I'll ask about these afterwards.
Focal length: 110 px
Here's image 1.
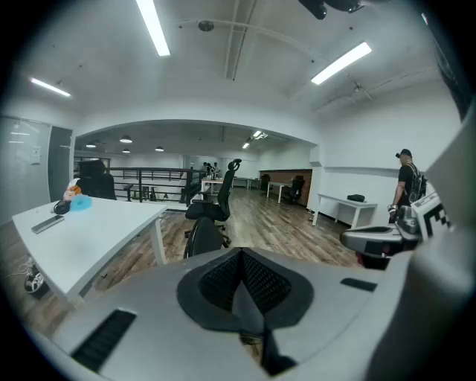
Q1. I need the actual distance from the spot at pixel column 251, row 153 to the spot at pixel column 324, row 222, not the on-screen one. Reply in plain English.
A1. Just about 4.53 meters.

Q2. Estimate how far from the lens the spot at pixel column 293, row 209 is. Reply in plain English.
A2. It's roughly 3.56 meters from the lens.

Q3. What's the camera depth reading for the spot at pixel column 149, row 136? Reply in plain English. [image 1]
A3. I'd estimate 4.42 meters.

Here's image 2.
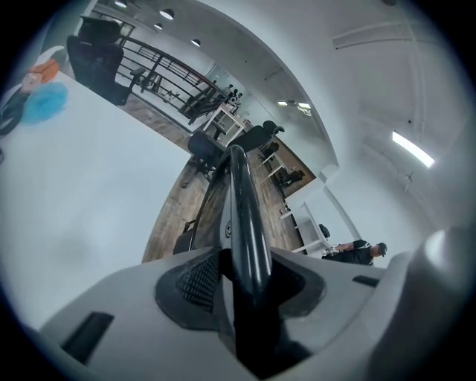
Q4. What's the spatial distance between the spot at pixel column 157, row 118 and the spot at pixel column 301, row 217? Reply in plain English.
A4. Somewhere around 4.45 meters.

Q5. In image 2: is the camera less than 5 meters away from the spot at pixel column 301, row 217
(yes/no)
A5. yes

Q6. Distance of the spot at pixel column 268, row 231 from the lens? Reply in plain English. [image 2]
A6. About 2.04 meters.

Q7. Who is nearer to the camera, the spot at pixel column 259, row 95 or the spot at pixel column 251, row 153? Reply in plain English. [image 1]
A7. I'd say the spot at pixel column 259, row 95.

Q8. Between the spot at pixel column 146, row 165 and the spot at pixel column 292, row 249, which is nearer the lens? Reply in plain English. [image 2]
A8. The spot at pixel column 146, row 165 is the nearer one.

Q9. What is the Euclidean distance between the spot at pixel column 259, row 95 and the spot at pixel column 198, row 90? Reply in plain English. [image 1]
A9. I get 1.60 meters.

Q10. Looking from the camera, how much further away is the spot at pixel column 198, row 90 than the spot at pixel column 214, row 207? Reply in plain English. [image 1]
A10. My estimate is 0.65 meters.

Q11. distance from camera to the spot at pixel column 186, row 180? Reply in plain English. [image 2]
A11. Around 1.34 meters.

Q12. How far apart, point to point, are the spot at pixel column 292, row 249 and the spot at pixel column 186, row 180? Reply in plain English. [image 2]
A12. Straight line: 2.60 meters.

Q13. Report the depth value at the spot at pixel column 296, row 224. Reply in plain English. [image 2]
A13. 3.32 meters from the camera.

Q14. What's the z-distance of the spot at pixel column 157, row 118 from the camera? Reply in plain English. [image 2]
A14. 1.58 meters.

